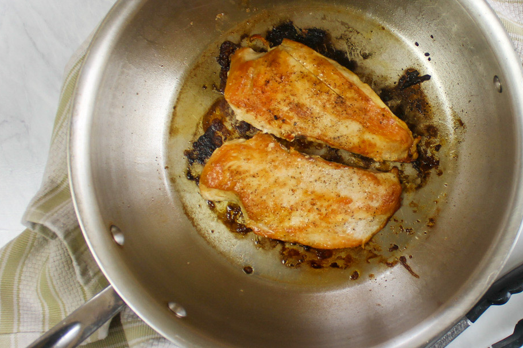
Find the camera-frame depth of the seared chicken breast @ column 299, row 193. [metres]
0.370 metres.
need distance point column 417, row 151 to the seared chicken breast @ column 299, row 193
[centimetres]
10.2 centimetres.
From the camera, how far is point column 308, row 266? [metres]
0.401 metres.
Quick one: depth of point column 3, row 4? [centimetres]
41.0 centimetres.
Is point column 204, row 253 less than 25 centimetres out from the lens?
Nope.
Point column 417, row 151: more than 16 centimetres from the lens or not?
Yep.
